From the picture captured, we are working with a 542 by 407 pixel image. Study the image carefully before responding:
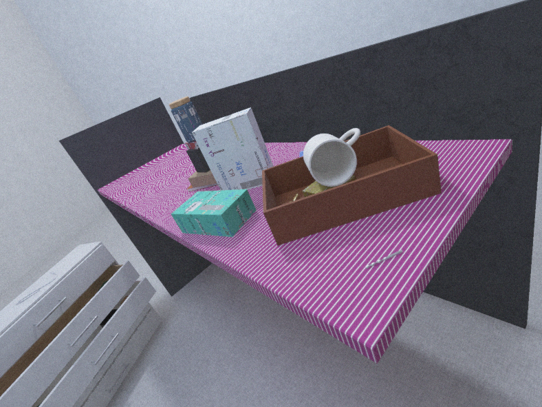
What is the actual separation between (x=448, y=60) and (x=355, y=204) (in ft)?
1.657

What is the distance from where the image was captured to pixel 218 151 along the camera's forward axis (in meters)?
0.769

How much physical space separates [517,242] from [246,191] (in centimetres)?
80.8

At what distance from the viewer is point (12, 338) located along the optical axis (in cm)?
105.4

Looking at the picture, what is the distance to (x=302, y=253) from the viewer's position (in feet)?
1.647

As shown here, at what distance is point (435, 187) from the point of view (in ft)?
1.642

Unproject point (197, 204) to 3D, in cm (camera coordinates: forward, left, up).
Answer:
(69.5, 17.5, -0.1)

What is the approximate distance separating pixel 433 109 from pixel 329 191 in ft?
1.736

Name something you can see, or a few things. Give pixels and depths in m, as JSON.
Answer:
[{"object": "jar", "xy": [186, 117], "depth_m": 0.855}, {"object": "box", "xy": [214, 213], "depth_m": 0.618}, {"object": "mug", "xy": [331, 158], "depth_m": 0.645}]

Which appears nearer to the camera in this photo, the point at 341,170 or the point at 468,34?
the point at 341,170

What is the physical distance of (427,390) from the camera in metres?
0.951

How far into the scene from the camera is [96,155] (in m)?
1.470

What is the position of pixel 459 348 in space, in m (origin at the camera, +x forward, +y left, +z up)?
(1.022, -0.656, -0.501)

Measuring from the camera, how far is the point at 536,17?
1.902 ft

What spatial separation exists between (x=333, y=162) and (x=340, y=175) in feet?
0.221

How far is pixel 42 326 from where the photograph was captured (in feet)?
3.753

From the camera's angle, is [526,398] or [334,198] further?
[526,398]
